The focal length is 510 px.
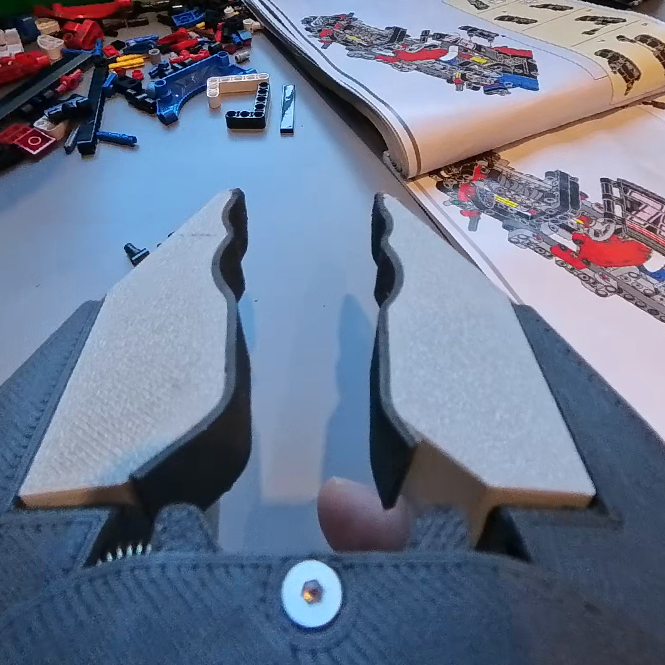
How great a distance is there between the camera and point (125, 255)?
0.749 ft

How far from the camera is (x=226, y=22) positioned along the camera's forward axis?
0.336m

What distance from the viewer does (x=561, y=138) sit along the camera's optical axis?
27.2 cm

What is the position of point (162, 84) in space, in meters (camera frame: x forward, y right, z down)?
(0.278, -0.103, -0.152)

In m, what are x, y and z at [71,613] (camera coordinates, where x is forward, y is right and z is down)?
(0.053, -0.025, 0.026)

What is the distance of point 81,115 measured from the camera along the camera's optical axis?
275 millimetres

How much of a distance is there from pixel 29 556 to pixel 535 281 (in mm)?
207

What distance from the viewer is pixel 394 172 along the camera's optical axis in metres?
0.260

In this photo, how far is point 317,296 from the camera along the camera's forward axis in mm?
219

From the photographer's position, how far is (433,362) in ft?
0.275

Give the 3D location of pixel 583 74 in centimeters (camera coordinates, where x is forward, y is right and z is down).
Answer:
(26.2, 13.8, -14.3)

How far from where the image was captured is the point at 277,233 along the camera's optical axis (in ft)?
0.781

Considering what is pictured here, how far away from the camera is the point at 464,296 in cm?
9.7
